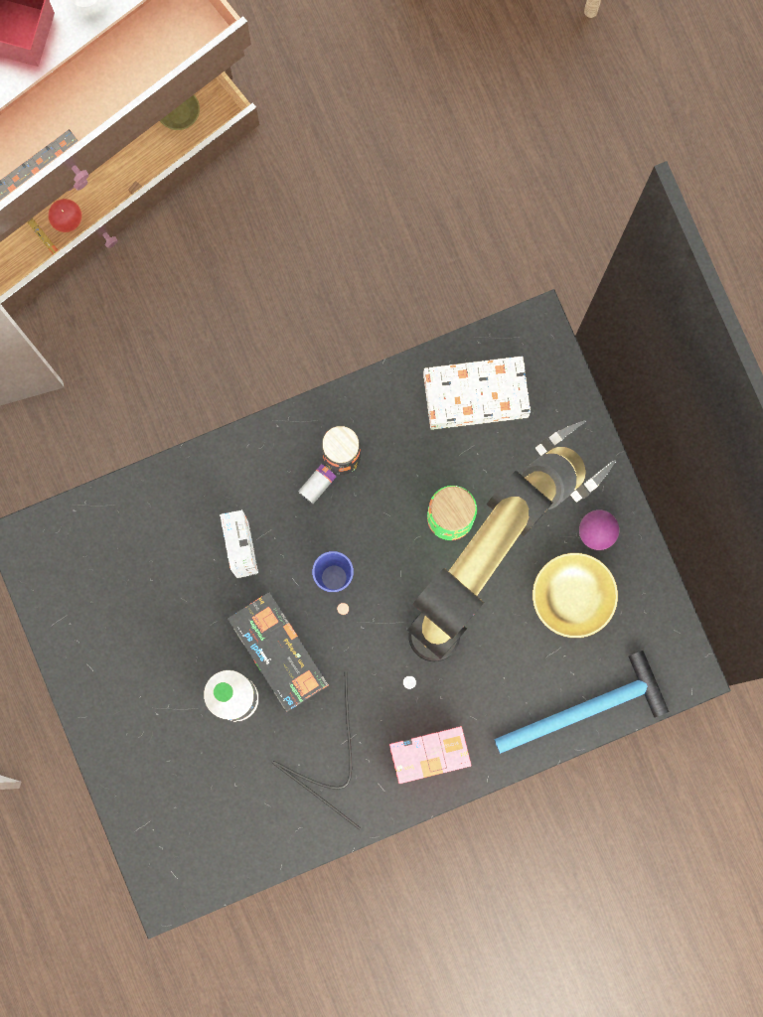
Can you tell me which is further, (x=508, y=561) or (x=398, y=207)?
(x=398, y=207)

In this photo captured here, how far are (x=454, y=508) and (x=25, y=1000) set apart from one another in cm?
146.3

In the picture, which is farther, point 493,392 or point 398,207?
point 398,207

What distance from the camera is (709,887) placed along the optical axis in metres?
4.258

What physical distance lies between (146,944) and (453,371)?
1.390m

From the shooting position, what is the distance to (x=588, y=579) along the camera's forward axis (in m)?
3.606

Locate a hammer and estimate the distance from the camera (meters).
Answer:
(593, 706), 3.561 meters

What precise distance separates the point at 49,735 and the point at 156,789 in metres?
0.778

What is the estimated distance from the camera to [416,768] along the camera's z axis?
348.9 centimetres

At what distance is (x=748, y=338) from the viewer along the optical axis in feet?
14.403

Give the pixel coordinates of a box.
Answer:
(429, 755)

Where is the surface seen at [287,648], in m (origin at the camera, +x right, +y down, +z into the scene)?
(-0.154, 0.229, 3.546)

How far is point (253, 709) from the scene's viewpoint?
11.627 feet

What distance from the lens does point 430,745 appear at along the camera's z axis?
3.494m

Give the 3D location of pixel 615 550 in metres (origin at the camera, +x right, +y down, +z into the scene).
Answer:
(0.392, 0.071, 3.617)

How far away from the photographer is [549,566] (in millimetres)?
3582

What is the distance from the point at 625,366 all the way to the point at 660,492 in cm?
29.8

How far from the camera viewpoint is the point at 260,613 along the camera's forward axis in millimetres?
3553

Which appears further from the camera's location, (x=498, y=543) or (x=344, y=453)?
(x=344, y=453)
